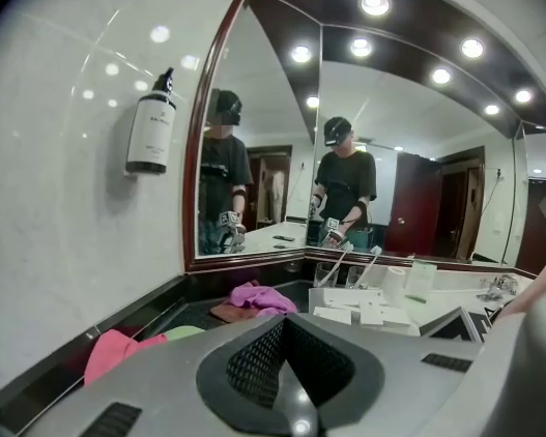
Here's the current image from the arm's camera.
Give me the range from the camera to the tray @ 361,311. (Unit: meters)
0.293 meters
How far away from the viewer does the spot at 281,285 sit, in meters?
0.506 meters
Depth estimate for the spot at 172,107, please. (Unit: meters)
0.193 meters
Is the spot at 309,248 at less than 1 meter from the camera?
yes
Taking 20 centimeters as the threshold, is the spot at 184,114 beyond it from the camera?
yes
